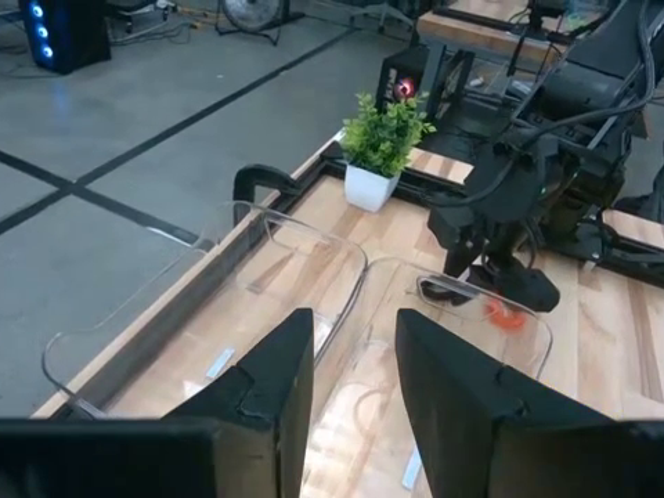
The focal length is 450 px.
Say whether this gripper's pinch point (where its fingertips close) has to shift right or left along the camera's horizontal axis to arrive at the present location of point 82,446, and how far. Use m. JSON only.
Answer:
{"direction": "left", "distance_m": 0.026}

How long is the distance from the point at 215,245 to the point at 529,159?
0.358 metres

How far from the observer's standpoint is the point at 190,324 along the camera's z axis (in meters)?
0.471

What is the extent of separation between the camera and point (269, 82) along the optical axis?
339.4 cm

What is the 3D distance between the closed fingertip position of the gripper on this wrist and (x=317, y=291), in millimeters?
429

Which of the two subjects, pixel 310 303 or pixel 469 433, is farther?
pixel 310 303

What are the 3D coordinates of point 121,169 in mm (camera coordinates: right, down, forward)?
(-1075, -405, 2240)

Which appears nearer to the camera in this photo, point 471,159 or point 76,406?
point 76,406

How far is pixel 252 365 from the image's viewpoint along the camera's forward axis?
7.4 cm

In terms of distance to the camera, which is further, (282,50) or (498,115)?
(282,50)

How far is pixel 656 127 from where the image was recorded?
10.763 ft

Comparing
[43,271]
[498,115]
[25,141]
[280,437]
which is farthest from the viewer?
[498,115]

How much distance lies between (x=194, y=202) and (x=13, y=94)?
65.14 inches

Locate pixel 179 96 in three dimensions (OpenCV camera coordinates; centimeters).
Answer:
(-104.4, -104.2, 302.0)

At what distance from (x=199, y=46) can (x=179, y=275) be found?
3.917 metres

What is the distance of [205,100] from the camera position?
3011 mm

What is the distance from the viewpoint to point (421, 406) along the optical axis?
8.8 cm

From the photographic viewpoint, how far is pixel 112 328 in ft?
1.416

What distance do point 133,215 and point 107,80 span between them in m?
1.666

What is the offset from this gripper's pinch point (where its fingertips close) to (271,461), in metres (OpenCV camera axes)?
(-0.014, 0.006, -0.054)

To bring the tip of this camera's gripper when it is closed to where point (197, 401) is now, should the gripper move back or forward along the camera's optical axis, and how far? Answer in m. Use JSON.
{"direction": "back", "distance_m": 0.048}

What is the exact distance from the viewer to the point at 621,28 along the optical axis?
1.318ft

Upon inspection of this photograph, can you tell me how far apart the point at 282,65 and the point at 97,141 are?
1835mm

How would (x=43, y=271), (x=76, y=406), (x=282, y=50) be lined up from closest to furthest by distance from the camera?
(x=76, y=406) < (x=43, y=271) < (x=282, y=50)

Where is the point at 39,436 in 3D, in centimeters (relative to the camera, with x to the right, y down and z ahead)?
(-2.3, 1.5, 3.4)

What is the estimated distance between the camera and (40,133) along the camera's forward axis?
2.412 metres

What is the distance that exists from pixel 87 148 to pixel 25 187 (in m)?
0.433
